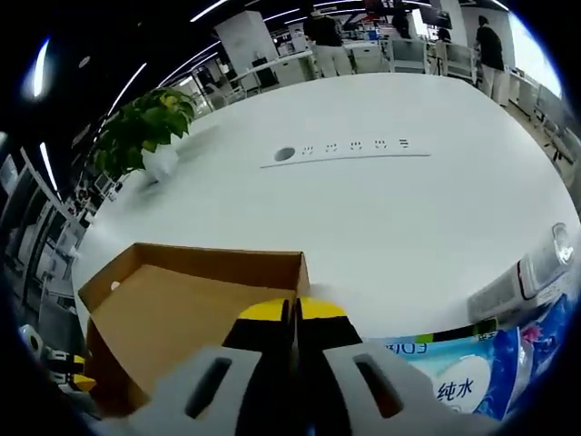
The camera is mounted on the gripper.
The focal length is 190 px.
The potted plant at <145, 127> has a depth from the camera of 373 millimeters.
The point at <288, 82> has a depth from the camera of 2395 millimeters.
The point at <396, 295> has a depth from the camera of 156 millimeters.
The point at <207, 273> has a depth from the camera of 197 millimeters.
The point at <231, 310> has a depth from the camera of 159 millimeters.
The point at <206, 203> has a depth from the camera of 354 millimeters.
